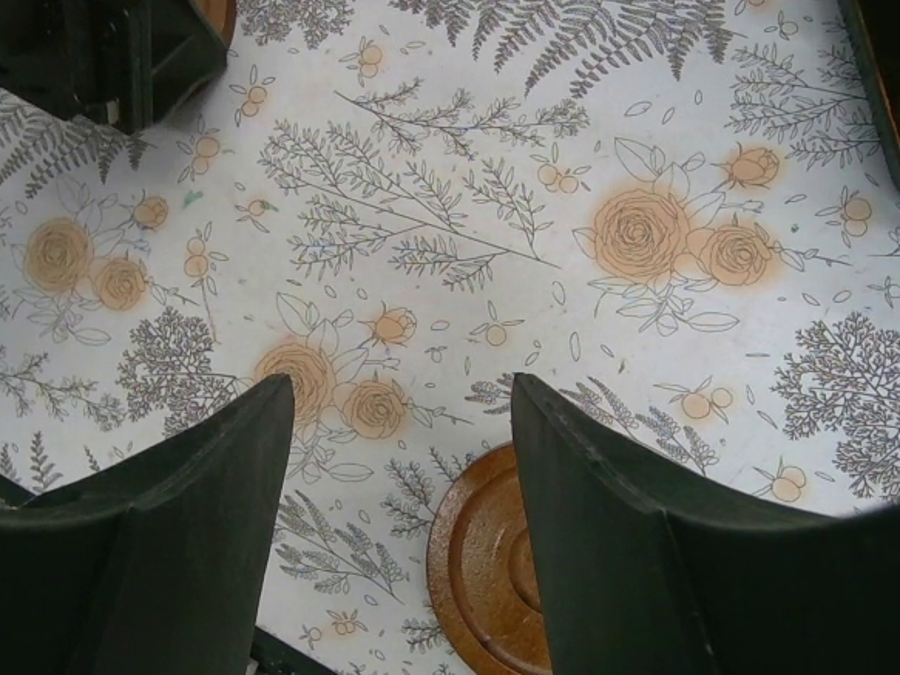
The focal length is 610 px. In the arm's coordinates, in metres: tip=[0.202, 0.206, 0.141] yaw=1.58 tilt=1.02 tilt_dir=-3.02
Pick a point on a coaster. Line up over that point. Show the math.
Coaster: at (479, 555)
Spot straight below the gripper: (457, 391)
Gap right in the image ≈ 0.009 m
Gap up in the image ≈ -0.069 m
Image right, in the arm's axes = (cos(yaw), sin(yaw)) = (cos(1.58), sin(1.58)) = (-0.009, 1.000)
Image up, in the arm's axes = (-sin(yaw), cos(yaw)) = (-1.000, -0.009)
Move = gap right × image right + gap up × image up = 0.009 × (-0.009, 1.000) + (-0.069) × (-1.000, -0.009) = (0.069, 0.010) m
New position = tip + move = (0.202, 0.206) + (0.069, 0.010) = (0.271, 0.216) m
Length of the move = √(0.069² + 0.010²) = 0.070 m
Lined up already (within 0.02 m)? 0.070 ≥ 0.02, so no
